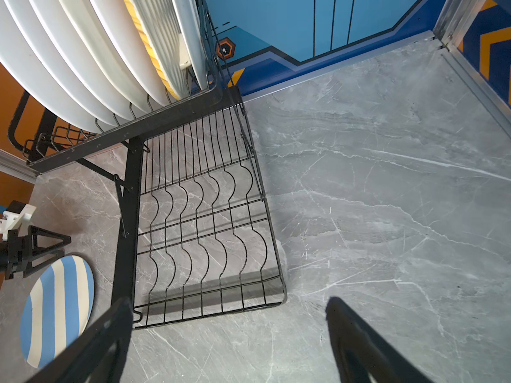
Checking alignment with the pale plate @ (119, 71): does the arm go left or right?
left

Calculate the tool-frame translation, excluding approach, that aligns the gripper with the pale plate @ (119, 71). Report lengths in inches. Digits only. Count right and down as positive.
-4.1, -3.5

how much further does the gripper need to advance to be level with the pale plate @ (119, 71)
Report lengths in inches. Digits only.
6.4

